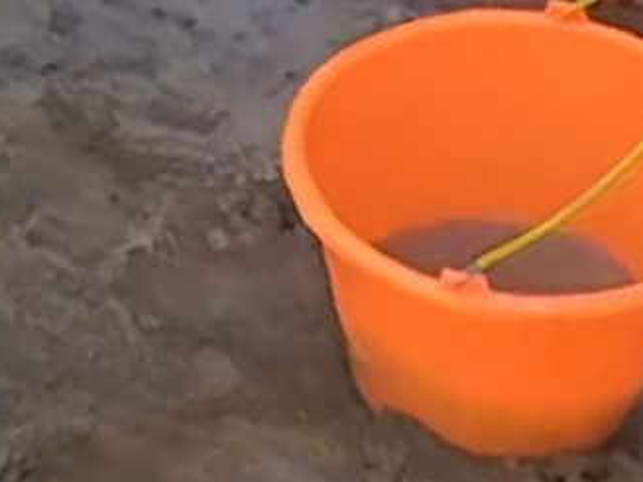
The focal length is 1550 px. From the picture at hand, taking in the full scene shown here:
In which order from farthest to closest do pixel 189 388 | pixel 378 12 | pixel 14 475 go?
pixel 378 12
pixel 189 388
pixel 14 475

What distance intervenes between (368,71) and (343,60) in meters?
0.019

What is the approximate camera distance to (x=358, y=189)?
1.069 m

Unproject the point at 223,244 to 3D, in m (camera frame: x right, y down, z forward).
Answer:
(-0.078, 0.003, 1.224)

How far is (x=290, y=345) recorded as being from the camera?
1.135 metres

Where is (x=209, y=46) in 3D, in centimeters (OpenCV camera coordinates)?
(-9.5, -16.6, 131.4)

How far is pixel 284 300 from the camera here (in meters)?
1.175

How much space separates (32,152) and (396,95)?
37.4 centimetres

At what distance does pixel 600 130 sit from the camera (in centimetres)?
110.5

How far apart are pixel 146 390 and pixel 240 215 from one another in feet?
0.662

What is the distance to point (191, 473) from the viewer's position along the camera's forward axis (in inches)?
41.53

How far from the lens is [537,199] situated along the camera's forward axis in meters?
1.108

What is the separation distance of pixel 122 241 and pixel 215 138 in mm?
132

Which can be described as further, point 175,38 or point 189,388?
point 175,38

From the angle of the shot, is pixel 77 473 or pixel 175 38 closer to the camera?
pixel 77 473

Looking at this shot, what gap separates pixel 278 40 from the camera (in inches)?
51.16

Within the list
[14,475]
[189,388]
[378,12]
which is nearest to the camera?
[14,475]

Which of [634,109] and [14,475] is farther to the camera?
[634,109]

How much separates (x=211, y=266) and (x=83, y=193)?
138 millimetres

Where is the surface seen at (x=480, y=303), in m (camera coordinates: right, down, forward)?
(0.091, 0.036, 0.900)

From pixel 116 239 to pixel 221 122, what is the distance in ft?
0.476

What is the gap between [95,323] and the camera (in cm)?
116.0

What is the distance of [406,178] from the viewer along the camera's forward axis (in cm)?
107.7
